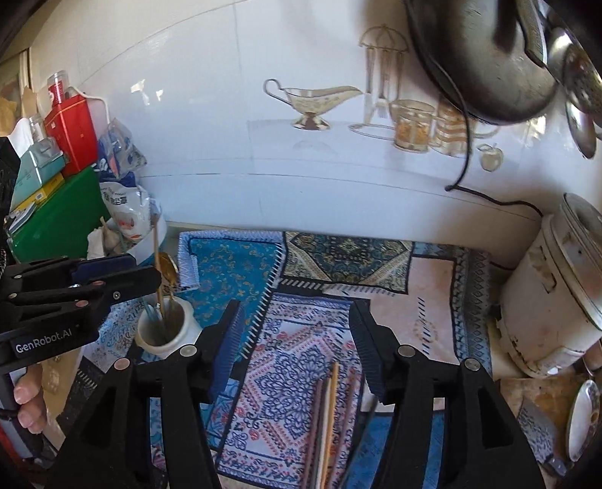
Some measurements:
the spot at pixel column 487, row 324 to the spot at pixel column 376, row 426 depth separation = 0.088 m
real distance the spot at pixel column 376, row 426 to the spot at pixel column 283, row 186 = 0.396 m
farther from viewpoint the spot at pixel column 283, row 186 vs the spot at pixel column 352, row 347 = The spot at pixel column 283, row 186
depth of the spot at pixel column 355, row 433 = 0.230 m
